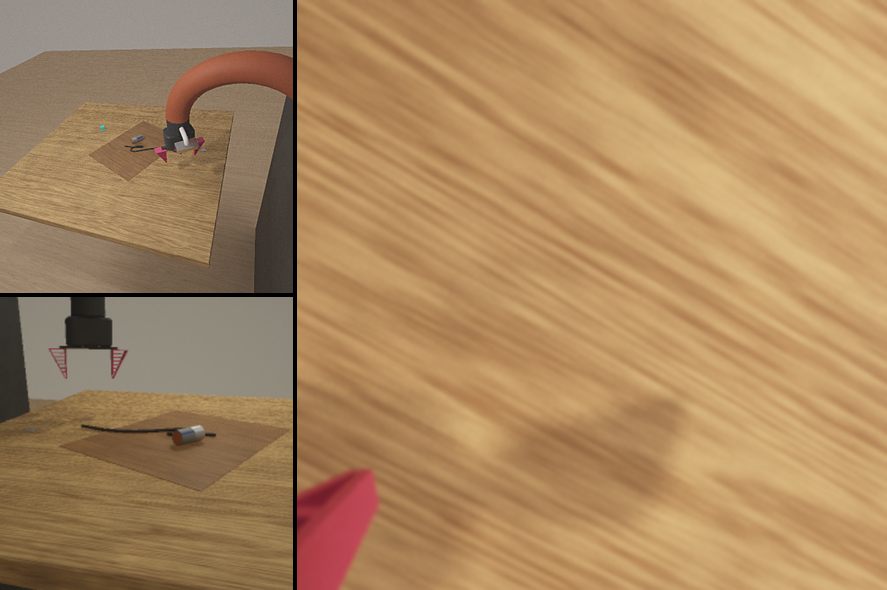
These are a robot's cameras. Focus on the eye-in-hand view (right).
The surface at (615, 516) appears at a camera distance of 21.8 cm.
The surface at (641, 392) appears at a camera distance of 20.1 cm.
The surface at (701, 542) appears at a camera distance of 21.8 cm.
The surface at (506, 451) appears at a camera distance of 21.4 cm.
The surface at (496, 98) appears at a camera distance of 17.7 cm.
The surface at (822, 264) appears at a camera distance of 18.1 cm.
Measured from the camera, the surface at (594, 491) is 21.6 cm away.
